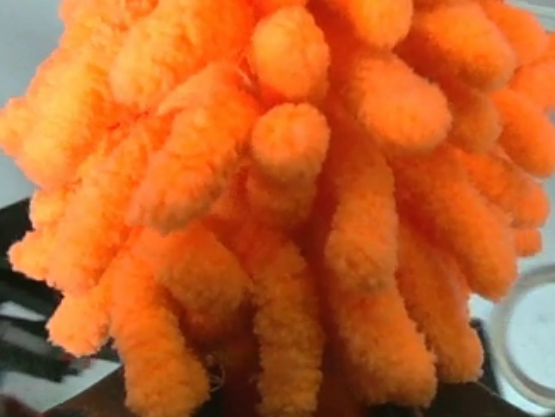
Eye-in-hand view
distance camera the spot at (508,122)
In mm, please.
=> About 100 millimetres
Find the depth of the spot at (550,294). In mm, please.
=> About 446 millimetres
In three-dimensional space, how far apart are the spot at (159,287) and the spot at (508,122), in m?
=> About 0.056 metres
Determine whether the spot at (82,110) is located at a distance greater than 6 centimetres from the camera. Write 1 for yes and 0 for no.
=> 1
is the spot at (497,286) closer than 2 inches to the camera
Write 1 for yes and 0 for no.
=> 0
